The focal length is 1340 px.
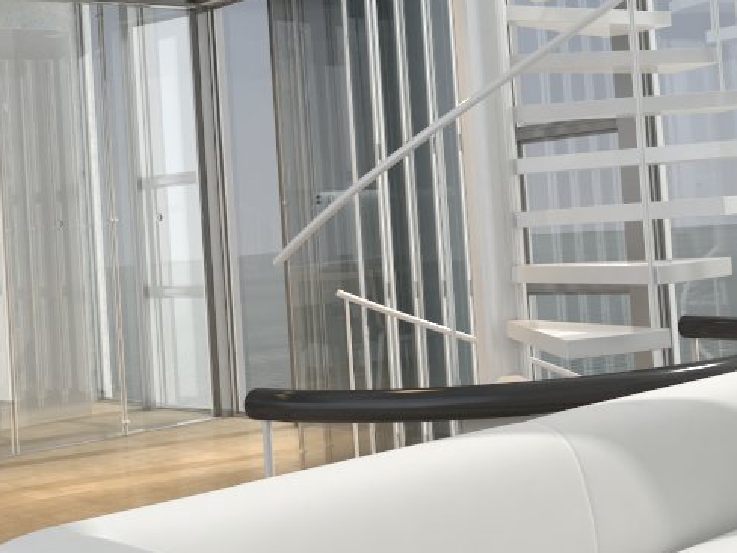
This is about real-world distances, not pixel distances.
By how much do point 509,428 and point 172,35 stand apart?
6218 millimetres

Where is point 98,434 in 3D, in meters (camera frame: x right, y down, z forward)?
(-1.61, 0.94, 8.42)

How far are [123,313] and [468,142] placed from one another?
4.06 meters

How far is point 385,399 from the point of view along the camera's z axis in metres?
4.03

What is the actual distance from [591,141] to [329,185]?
1.27 meters

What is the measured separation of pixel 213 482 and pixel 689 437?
379 centimetres

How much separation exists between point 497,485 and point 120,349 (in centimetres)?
589

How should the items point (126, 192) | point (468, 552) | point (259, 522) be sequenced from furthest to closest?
point (126, 192) → point (468, 552) → point (259, 522)

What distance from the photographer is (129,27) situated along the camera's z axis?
8.55 meters

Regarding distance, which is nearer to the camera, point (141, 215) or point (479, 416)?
point (479, 416)

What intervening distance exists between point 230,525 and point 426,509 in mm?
437

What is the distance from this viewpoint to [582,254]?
6.51m

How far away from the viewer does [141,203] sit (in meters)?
8.60

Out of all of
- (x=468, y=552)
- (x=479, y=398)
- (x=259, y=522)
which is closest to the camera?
(x=259, y=522)

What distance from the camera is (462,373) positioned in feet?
22.1

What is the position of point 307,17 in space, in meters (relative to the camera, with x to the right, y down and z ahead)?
(-0.30, -1.25, 6.46)

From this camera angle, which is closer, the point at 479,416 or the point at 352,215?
the point at 479,416

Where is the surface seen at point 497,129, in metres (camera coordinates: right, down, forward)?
(0.48, -0.55, 4.94)

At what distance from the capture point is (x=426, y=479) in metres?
2.78

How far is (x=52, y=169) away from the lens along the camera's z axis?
27.1ft

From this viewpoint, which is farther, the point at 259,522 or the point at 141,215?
the point at 141,215

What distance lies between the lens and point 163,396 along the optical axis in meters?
8.70

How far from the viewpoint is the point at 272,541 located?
2525 mm
